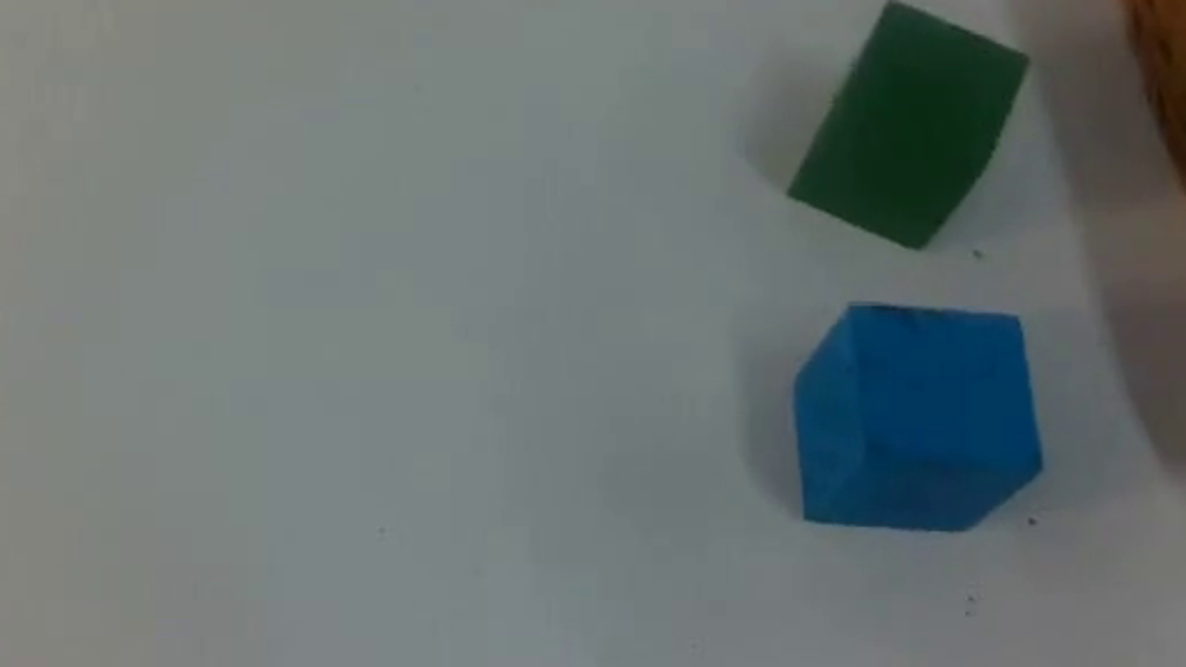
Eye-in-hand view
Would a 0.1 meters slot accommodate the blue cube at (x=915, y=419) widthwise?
yes

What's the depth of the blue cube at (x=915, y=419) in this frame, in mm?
391 millimeters

